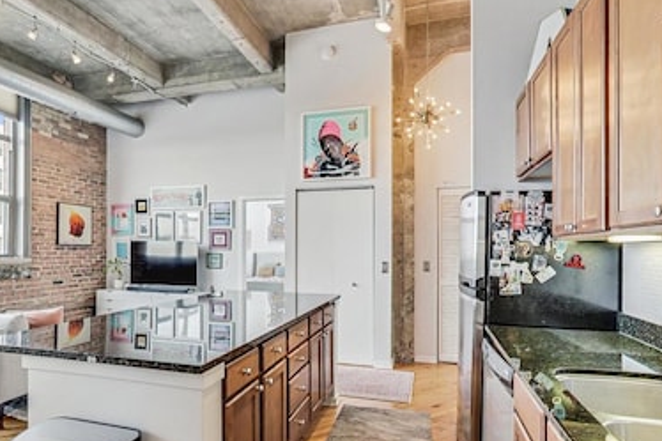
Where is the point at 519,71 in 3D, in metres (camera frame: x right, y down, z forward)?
(1.21, -0.96, 3.10)

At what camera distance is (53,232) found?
20.2 ft

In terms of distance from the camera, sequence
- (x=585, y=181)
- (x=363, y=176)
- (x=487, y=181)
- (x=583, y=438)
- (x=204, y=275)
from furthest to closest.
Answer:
(x=204, y=275), (x=363, y=176), (x=487, y=181), (x=585, y=181), (x=583, y=438)

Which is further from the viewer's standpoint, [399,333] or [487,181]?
[399,333]

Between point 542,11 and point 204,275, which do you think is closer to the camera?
point 542,11

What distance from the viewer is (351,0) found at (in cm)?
482

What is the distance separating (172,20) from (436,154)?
129 inches

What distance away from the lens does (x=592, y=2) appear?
1.79m

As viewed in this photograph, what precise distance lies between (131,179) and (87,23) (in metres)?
2.84

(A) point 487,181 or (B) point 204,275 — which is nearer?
(A) point 487,181

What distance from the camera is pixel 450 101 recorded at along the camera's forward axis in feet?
17.7

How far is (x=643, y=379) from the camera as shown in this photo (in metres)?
1.56

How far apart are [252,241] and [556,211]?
4.67 meters

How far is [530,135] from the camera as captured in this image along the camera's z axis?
2560mm

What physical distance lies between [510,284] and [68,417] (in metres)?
2.20

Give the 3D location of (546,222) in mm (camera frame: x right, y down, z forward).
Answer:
(1129, 21, 2484)

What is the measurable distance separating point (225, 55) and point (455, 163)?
10.3ft

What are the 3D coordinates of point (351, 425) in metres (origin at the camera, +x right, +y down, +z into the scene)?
(0.14, 1.52, 3.24)

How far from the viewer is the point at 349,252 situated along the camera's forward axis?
204 inches

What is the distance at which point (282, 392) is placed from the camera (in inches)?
91.8

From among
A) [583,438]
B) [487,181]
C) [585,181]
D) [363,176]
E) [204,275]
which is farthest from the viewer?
[204,275]

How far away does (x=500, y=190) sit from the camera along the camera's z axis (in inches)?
108

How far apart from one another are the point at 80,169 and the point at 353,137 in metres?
4.30
